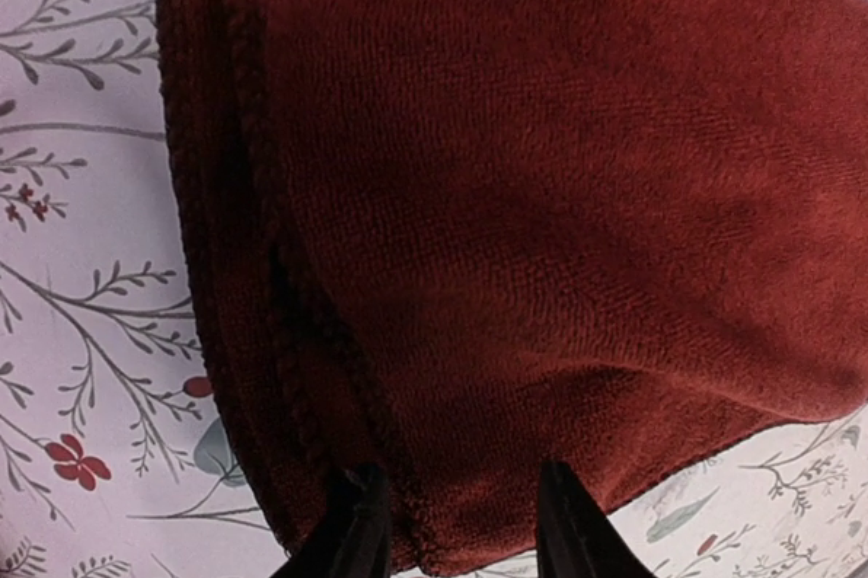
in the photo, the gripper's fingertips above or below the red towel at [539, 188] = below
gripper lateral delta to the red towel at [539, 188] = 1.4 centimeters to the right
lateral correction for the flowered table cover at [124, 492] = left
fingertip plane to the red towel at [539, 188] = 2.6 centimeters
